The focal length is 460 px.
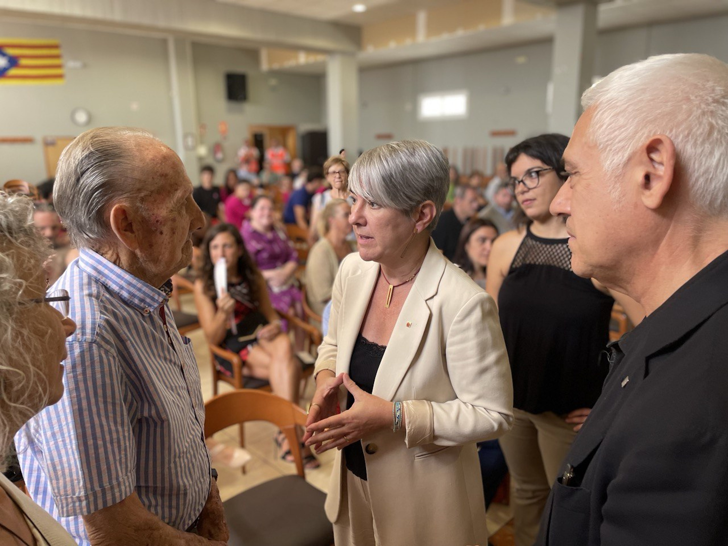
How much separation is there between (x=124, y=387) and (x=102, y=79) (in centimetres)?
1153

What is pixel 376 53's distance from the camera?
1103 centimetres

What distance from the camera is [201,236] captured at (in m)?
5.55

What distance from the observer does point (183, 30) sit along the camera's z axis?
7.62m

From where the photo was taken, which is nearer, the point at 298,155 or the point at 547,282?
the point at 547,282

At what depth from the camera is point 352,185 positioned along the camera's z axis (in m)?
1.26

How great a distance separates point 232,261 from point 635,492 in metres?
2.87

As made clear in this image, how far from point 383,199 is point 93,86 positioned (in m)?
11.4

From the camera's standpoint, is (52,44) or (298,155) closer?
(52,44)

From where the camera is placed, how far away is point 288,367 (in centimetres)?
303

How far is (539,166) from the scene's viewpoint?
168cm

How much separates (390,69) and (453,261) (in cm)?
1111

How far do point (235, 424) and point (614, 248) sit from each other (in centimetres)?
261

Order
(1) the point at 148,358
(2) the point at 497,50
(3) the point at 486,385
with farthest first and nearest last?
(2) the point at 497,50, (3) the point at 486,385, (1) the point at 148,358

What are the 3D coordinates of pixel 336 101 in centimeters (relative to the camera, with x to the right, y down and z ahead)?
(-61, -384, 1034)

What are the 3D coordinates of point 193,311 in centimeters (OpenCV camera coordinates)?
(-212, 48, 576)

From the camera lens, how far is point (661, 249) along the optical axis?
73 centimetres

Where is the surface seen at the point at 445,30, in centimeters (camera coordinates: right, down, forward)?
(170, -508, 971)

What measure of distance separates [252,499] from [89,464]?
1.08 metres

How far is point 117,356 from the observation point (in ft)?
3.08

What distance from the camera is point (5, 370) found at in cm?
69

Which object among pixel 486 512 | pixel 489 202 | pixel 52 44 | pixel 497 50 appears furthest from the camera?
pixel 497 50

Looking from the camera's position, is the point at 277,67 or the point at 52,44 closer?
the point at 52,44
